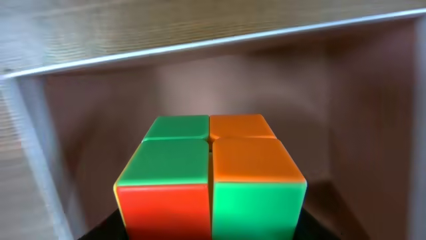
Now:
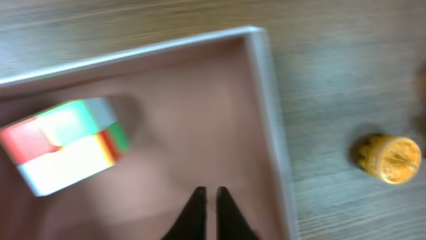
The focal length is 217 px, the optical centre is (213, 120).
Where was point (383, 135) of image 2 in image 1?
out of view
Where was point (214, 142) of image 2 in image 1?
hidden
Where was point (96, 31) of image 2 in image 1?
[130, 22]
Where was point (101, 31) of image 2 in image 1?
[135, 22]
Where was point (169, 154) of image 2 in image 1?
hidden
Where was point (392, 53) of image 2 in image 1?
out of view
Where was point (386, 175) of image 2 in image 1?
out of view
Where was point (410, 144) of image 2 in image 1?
out of view
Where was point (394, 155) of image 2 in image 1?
out of view
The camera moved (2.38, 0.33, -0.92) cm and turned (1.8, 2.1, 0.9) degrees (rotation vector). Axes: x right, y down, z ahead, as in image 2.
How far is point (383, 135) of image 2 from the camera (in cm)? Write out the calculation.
Match in image 1: out of view, so can't triangulate
Estimated depth: about 23.7 cm
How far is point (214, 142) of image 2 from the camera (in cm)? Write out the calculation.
Match in image 1: hidden, so can't triangulate
Estimated depth: about 21.0 cm
